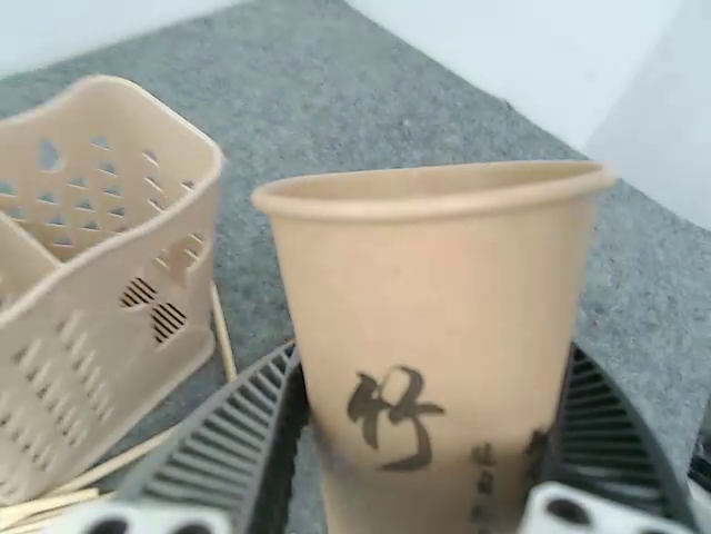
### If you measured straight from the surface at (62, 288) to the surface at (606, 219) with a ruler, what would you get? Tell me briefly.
I'd say 19.0 inches.

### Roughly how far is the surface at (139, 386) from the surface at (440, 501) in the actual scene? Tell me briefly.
About 8.6 inches.

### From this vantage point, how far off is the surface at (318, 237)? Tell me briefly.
Looks like 3.1 inches.

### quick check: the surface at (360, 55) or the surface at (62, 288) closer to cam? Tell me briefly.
The surface at (62, 288).

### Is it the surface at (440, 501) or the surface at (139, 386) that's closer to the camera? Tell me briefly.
It looks like the surface at (440, 501) is nearer.

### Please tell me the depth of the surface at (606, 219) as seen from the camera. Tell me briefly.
About 19.6 inches.

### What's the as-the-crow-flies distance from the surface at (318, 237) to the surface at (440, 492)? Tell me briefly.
Roughly 2.1 inches.

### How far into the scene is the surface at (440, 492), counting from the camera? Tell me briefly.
About 3.6 inches.

